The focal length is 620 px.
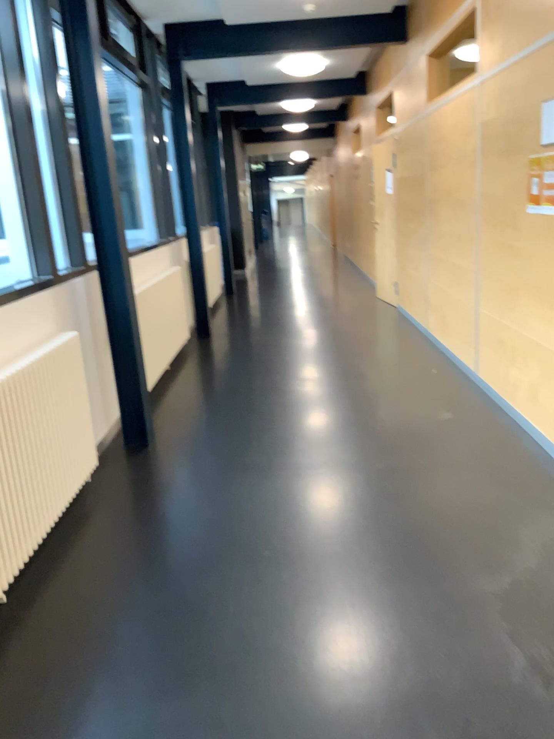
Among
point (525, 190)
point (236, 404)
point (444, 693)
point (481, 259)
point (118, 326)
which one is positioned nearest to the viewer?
point (444, 693)

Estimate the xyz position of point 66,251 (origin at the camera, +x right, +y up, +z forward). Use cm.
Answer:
(-125, 66, 368)

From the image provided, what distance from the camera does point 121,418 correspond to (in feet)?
12.5

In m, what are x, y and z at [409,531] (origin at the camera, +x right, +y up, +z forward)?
(0.58, -0.73, 2.65)

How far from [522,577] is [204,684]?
1.23 m

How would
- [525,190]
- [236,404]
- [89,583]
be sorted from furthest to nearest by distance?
1. [236,404]
2. [525,190]
3. [89,583]

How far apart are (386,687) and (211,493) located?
1.51 meters

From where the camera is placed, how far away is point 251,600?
2.28 meters

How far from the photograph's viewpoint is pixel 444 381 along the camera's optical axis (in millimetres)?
4566

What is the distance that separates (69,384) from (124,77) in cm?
177

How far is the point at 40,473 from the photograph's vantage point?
8.52 ft

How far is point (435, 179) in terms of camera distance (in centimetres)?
500

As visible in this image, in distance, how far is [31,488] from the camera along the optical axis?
8.24 feet

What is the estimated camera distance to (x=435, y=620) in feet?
6.86

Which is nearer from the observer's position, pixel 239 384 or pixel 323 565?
pixel 323 565

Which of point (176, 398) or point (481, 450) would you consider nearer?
point (481, 450)

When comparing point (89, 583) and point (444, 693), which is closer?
point (444, 693)

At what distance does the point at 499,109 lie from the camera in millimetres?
3809

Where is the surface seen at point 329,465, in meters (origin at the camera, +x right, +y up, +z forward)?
(0.29, -0.56, 3.37)

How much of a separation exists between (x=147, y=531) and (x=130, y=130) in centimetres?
224

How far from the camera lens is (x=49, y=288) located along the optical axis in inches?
119

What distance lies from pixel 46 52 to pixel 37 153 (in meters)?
0.72

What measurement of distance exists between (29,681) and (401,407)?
9.20 ft
